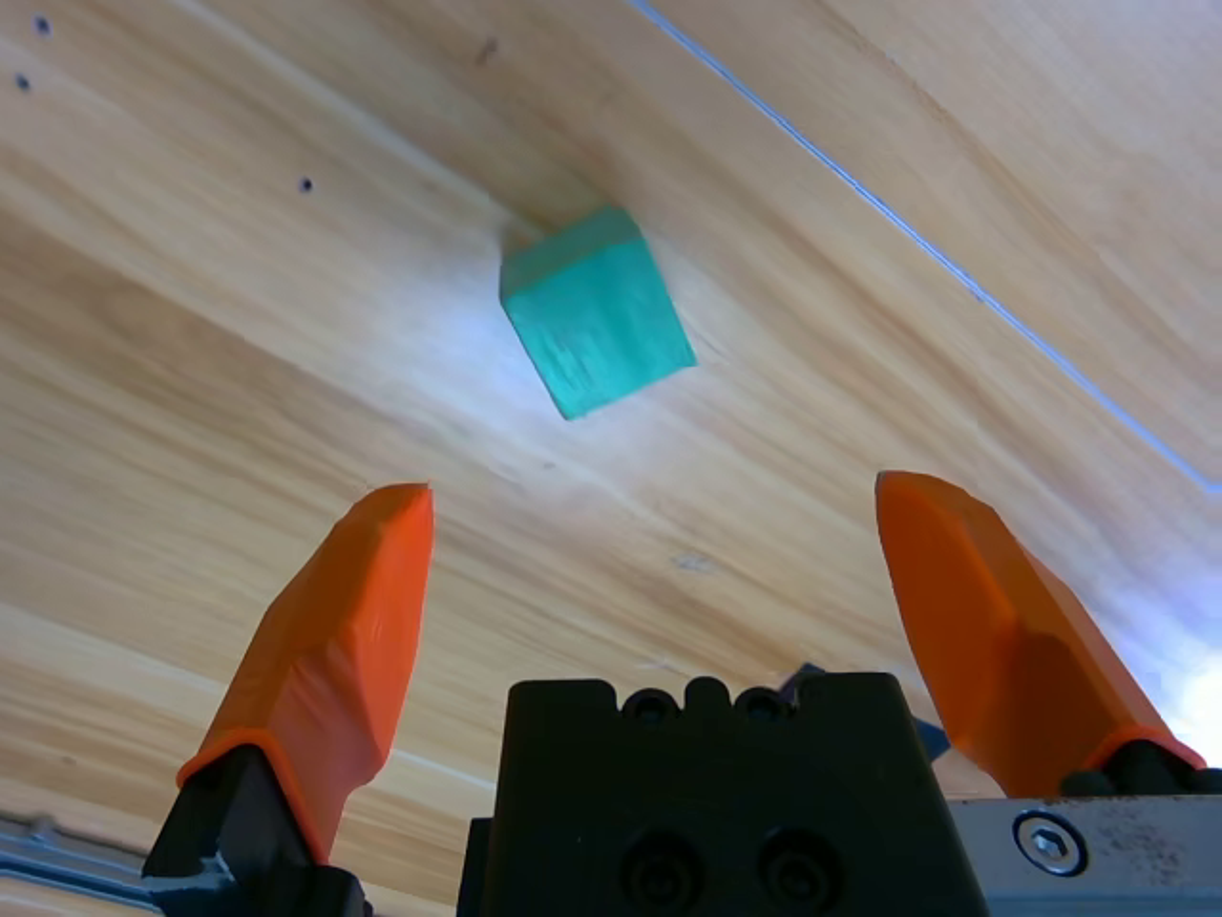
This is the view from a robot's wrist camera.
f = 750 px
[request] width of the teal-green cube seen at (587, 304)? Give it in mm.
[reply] 40 millimetres.
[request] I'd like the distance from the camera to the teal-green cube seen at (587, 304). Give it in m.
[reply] 0.195 metres.
